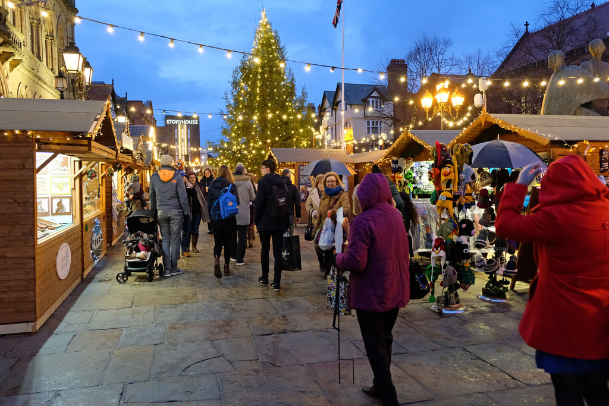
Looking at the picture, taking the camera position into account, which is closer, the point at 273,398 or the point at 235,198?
the point at 273,398

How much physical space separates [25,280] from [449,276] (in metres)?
4.88

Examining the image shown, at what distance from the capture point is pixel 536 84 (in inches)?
977

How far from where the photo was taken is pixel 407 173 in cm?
838

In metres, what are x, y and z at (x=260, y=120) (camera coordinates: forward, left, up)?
(25.17, 2.51, 4.75)

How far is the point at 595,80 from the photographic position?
521 inches

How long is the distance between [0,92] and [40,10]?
6.86m

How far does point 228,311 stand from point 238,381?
6.40 feet

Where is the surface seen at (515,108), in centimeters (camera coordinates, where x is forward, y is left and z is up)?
(2908, -1403, 628)

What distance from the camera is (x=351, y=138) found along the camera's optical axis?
24.9m

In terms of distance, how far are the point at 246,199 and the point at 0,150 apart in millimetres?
4114

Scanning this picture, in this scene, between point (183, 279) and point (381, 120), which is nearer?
point (183, 279)

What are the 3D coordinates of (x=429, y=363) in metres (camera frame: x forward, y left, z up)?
(4.02, -1.15, -1.47)

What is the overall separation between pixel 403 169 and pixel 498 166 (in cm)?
313

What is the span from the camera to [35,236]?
15.8 feet

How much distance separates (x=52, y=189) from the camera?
639cm

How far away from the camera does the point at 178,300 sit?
6.07m

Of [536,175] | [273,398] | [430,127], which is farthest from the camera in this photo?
[430,127]

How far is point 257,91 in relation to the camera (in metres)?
24.9

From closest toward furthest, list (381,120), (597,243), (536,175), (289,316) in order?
(597,243) < (536,175) < (289,316) < (381,120)

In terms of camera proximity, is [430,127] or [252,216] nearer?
[252,216]

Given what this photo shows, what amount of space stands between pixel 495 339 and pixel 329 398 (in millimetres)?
2229

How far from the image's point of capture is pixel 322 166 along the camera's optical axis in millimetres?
10820
